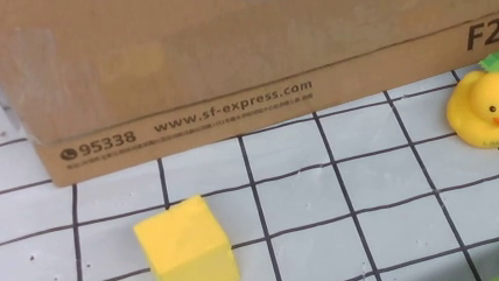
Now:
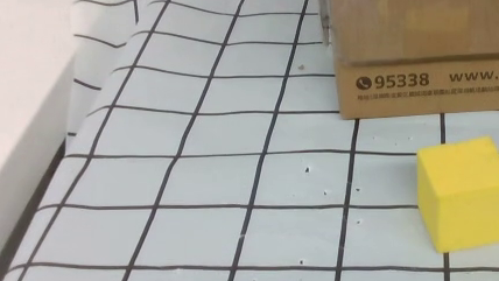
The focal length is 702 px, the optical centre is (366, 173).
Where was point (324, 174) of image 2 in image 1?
[51, 257]
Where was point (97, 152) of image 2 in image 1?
out of view
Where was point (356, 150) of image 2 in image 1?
[78, 223]
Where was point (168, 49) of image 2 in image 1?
out of view
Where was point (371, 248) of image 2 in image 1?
out of view
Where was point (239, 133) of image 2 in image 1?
out of view
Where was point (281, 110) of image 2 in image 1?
out of view
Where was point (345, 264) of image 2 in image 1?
out of view
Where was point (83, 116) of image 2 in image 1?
out of view
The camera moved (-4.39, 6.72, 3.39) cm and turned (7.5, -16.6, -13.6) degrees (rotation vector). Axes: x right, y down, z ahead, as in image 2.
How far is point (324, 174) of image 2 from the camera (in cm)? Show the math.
Same point in image 1: (51, 257)
Lens distortion: small
Corrected for the turn = (51, 257) rotated by (-7.5, 16.6, 13.6) degrees = (248, 292)
Parallax in y = 292 - 174 = 118 px
Pixels from centre = 292 - 173 = 119 px
Depth = (focal length * move down - pixels from centre * move ahead) / parallax = (702 * 6.72 - 119 * 3.39) / 118 = (4717.44 - 403.41) / 118 = 4314.03 / 118 = 36.6 cm
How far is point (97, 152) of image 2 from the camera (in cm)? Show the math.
Same point in image 1: out of view, so can't triangulate
Depth by eye ~ 39.1 cm
